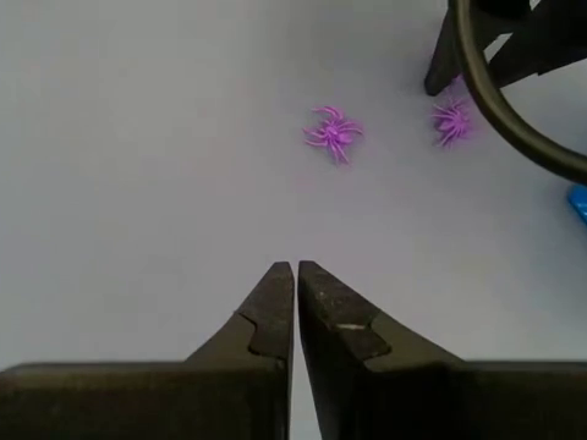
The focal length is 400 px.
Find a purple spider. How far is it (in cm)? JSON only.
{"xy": [333, 135], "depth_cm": 21.3}
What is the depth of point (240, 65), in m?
0.205
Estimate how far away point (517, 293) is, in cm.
23.6
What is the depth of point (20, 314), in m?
0.187
